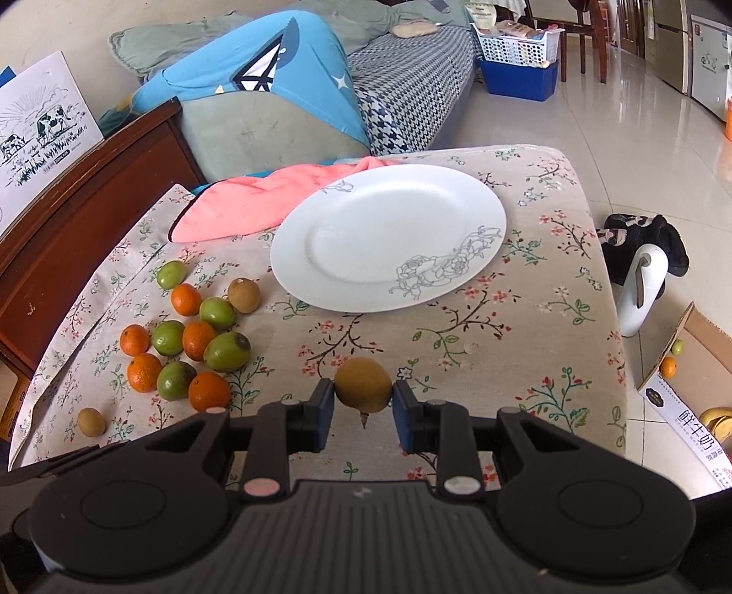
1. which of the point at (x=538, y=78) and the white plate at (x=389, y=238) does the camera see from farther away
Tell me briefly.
The point at (x=538, y=78).
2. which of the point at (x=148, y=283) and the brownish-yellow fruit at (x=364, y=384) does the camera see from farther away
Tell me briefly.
The point at (x=148, y=283).
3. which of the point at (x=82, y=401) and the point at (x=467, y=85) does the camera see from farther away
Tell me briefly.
The point at (x=467, y=85).
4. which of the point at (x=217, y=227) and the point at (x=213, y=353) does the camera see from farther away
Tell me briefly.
The point at (x=217, y=227).
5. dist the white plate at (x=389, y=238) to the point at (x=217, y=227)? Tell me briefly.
~21.6 cm
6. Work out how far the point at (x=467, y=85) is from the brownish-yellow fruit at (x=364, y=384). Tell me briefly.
Around 151.5 cm, point to point.
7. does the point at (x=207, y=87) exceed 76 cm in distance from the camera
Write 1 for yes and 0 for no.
0
